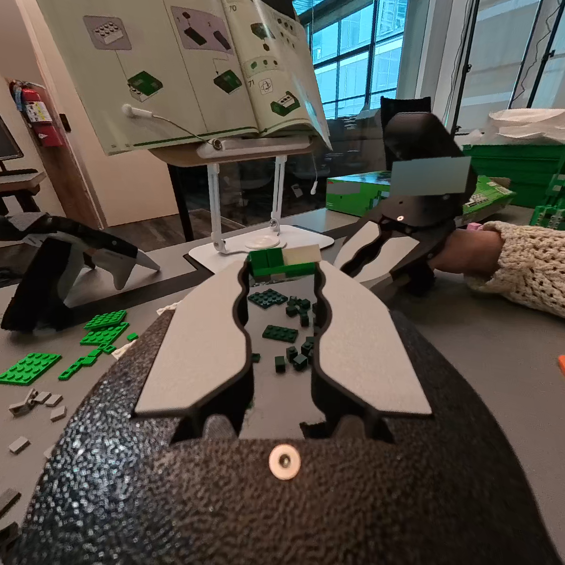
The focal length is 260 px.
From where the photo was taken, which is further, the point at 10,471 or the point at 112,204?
the point at 112,204

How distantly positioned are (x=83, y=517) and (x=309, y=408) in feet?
0.518

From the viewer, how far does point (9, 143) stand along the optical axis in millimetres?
1888

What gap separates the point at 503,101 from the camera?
3279mm

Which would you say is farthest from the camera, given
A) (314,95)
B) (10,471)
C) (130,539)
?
(314,95)

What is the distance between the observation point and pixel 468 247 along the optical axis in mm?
263

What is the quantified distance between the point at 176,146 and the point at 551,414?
1.305 feet

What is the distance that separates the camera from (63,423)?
0.598 feet

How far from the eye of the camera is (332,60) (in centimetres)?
485.7

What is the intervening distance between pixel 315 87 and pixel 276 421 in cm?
52.1

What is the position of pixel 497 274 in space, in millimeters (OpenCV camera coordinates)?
(213, -8, 258)

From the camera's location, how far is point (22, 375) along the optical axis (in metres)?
0.218

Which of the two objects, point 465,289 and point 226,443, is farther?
point 465,289

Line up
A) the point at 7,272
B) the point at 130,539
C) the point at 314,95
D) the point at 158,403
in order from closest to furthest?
the point at 130,539 → the point at 158,403 → the point at 314,95 → the point at 7,272

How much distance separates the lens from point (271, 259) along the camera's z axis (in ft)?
0.425

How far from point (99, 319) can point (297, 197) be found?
12.306 ft

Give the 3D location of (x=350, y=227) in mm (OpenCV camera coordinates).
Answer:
(142, -116, 542)

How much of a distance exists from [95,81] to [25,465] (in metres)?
0.308

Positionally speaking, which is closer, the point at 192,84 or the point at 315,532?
the point at 315,532

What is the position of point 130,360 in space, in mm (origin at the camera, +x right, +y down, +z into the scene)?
(-44, 22, 74)

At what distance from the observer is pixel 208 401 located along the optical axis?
64 mm

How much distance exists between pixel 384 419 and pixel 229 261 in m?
0.369

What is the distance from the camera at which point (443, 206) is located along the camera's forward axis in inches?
9.56
